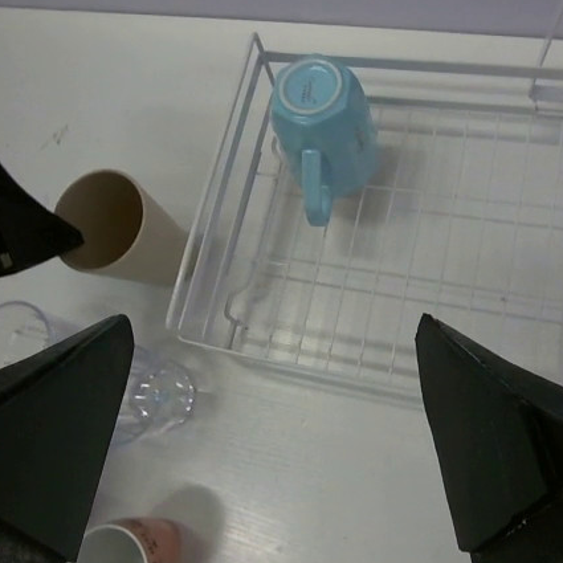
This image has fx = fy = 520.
Q1. If I wanted my jaws lined up with the tan cup at (89,203), how far would I slide sideways?
A1. left by 17.2 cm

Q2. What lateral offset do the fingertips have to make up to be aligned with the light blue cup at (322,122)?
A2. right by 2.7 cm

Q3. am i left of the dish rack at (527,215)
Reply YES or NO.
A3. YES

